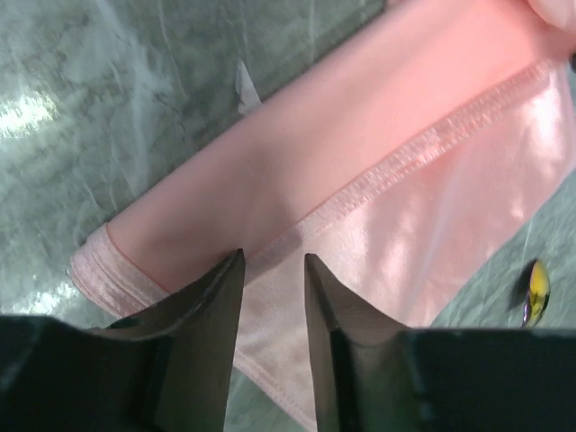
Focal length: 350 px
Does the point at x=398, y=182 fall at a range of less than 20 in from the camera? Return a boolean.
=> true
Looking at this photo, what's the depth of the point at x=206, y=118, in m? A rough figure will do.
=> 0.13 m.
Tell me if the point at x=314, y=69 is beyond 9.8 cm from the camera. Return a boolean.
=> true
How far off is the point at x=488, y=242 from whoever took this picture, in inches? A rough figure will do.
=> It's about 9 in away.
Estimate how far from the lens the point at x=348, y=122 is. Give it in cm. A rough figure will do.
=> Roughly 15 cm.
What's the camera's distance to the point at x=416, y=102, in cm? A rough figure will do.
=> I'd say 17 cm.
